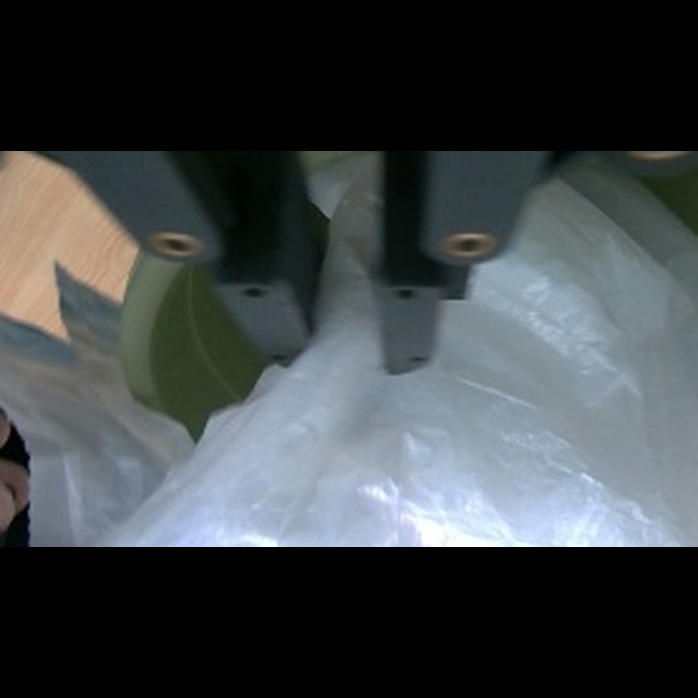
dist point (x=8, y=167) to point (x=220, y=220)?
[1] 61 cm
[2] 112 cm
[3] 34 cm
3
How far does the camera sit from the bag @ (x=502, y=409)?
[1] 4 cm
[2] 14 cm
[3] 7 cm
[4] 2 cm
2
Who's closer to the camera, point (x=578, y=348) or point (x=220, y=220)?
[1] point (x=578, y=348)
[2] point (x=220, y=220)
2
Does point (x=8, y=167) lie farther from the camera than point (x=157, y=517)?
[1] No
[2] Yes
2
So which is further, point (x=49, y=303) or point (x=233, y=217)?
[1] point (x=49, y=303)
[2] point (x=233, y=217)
1
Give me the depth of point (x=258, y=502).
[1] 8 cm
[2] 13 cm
2
